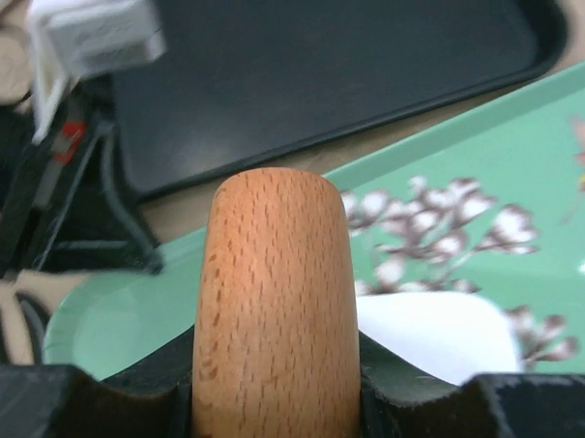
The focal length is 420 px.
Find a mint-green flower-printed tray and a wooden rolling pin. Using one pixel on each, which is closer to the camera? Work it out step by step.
Mint-green flower-printed tray: at (514, 207), depth ≈ 26.1 cm
Wooden rolling pin: at (276, 366), depth ≈ 7.4 cm
Compare the depths: 7.4 < 26.1
Closer to the camera: wooden rolling pin
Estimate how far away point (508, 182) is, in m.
0.266
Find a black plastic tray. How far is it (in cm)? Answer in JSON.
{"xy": [281, 74], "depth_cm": 32.5}
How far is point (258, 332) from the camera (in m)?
0.077
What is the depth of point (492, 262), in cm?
25.4
